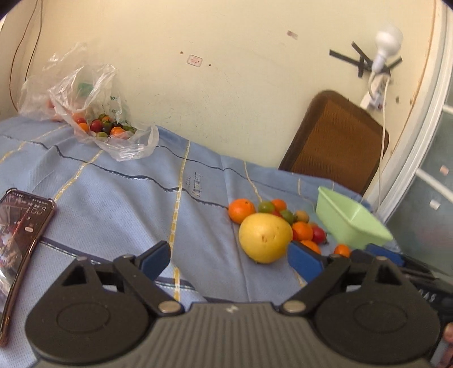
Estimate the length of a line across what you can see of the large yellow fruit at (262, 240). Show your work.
True size ≈ 5.4 cm
Edge pixels: (253, 260), (274, 215)
Apparent size = √((274 - 253)² + (260 - 215)²) = 50 px
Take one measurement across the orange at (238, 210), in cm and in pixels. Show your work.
True size ≈ 3.6 cm
Edge pixels: (229, 217), (251, 201)
Apparent size = √((251 - 229)² + (217 - 201)²) = 27 px
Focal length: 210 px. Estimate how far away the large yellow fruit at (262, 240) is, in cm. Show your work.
Depth = focal length · true size / apparent size = 210 · 5.4 / 50 = 22.7 cm
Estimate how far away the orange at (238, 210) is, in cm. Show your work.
Depth = focal length · true size / apparent size = 210 · 3.6 / 27 = 28.0 cm
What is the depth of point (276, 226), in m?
0.22
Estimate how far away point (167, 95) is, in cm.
46.3
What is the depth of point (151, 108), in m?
0.47
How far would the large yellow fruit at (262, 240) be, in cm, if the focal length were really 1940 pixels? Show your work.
Depth = focal length · true size / apparent size = 1940 · 5.4 / 50 = 209.5 cm
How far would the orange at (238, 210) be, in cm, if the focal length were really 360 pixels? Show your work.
Depth = focal length · true size / apparent size = 360 · 3.6 / 27 = 48.0 cm
